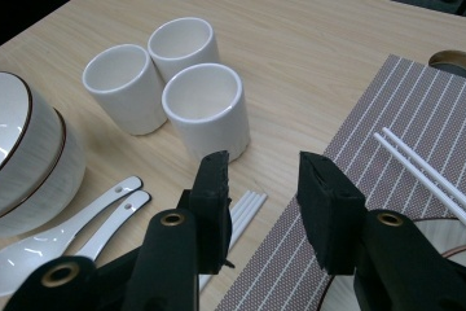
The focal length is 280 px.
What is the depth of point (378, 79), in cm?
28.8
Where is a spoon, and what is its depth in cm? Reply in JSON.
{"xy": [8, 268], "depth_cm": 21.5}
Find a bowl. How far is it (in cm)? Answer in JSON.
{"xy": [13, 127], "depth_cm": 22.7}
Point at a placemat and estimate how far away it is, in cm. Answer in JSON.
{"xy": [445, 112], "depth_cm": 25.7}
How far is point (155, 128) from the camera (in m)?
0.285
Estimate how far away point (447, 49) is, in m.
0.298
